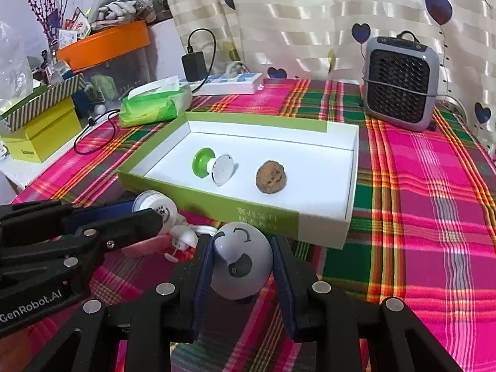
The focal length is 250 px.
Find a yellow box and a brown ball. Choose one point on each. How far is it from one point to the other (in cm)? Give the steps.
Yellow box: pixel (38, 139), depth ≈ 39.2 cm
Brown ball: pixel (271, 175), depth ≈ 22.4 cm
Difference in the image plane ≈ 47.0 cm
Depth difference = 39.2 − 22.4 = 16.8 cm
Total distance = √(difference in the image plane² + depth difference²) = √(47.0² + 16.8²) = 49.9 cm
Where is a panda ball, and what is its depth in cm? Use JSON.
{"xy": [242, 269], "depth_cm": 11.1}
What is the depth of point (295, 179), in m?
0.250
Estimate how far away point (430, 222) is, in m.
0.176
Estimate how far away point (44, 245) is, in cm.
8.8
